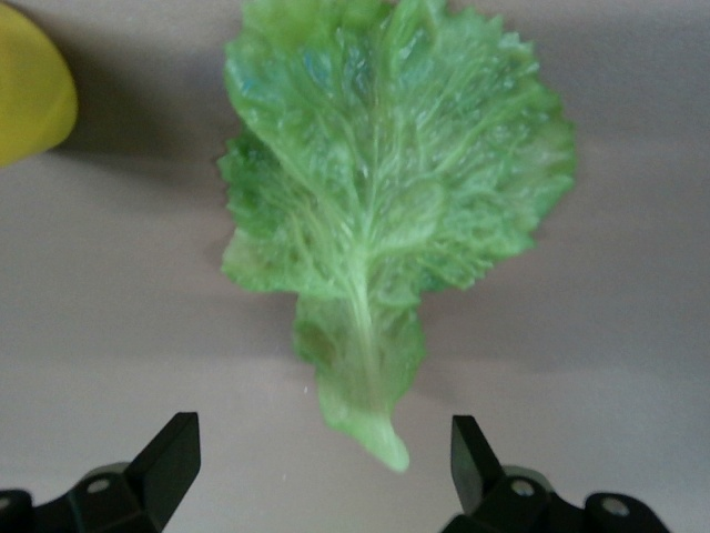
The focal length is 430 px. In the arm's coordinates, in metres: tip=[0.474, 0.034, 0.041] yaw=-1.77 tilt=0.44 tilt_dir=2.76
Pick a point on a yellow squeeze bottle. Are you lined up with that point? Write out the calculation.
Yellow squeeze bottle: at (38, 91)
Where the gripper would land: (333, 397)
Offset right in the image ≈ -0.086 m
Offset up in the image ≈ 0.115 m
Image right, in the arm's axes = (cos(yaw), sin(yaw)) = (cos(-1.77), sin(-1.77)) = (-0.198, -0.980)
Image up, in the arm's axes = (-sin(yaw), cos(yaw)) = (0.980, -0.198)
Move = offset right * image right + offset up * image up = -0.086 * (-0.198, -0.980) + 0.115 * (0.980, -0.198) = (0.130, 0.062) m
Target = tip + move = (0.474, 0.034) + (0.130, 0.062) = (0.604, 0.096) m
Length of the move = sqrt(0.130^2 + 0.062^2) = 0.144 m
Lined up (within 0.02 m)? 0.144 >= 0.02, so no
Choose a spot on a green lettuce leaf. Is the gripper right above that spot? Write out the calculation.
Green lettuce leaf: at (397, 161)
Where the gripper would land: (333, 397)
Offset right in the image ≈ 0.023 m
Offset up in the image ≈ 0.094 m
Image right, in the arm's axes = (cos(yaw), sin(yaw)) = (cos(-1.77), sin(-1.77)) = (-0.198, -0.980)
Image up, in the arm's axes = (-sin(yaw), cos(yaw)) = (0.980, -0.198)
Move = offset right * image right + offset up * image up = 0.023 * (-0.198, -0.980) + 0.094 * (0.980, -0.198) = (0.088, -0.041) m
Target = tip + move = (0.474, 0.034) + (0.088, -0.041) = (0.562, -0.007) m
Length of the move = sqrt(0.088^2 + (-0.041)^2) = 0.097 m
Lined up (within 0.02 m)? 0.097 >= 0.02, so no
